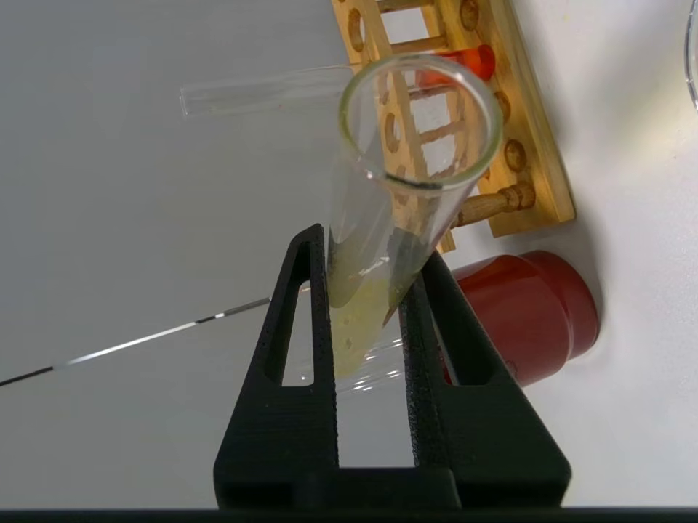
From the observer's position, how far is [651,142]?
215 millimetres

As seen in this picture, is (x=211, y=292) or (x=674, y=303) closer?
(x=674, y=303)

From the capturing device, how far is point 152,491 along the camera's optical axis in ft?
1.314

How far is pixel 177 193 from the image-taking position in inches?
16.51

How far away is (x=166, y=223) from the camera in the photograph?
0.415 meters

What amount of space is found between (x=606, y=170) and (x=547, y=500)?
0.216 m

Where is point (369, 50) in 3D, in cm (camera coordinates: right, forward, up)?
(1.1, 24.8, 11.2)

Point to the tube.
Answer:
(384,211)

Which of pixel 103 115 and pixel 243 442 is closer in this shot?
pixel 243 442

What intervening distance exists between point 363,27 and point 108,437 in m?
0.381

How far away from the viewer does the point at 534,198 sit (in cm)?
27.5

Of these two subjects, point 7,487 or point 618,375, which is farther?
point 7,487

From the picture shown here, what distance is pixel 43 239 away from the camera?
1.276 feet

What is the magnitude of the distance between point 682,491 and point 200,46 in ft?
1.594

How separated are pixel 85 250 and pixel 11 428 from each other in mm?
160

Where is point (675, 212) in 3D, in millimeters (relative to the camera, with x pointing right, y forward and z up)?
(145, 215, 22)

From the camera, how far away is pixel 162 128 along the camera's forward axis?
41.9cm

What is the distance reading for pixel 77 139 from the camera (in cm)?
40.0
